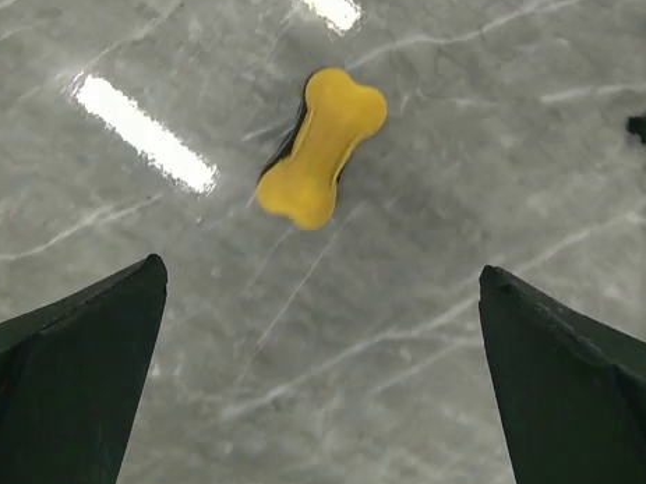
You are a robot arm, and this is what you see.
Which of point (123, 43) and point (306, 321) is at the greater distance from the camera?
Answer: point (306, 321)
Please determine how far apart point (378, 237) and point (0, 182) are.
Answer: roughly 7.4 inches
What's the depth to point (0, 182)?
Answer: roughly 10.5 inches
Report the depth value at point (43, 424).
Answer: roughly 3.5 inches
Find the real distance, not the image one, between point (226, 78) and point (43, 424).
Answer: roughly 7.7 inches
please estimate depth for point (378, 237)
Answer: roughly 11.3 inches
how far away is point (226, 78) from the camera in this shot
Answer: roughly 10.0 inches
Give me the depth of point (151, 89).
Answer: roughly 10.0 inches
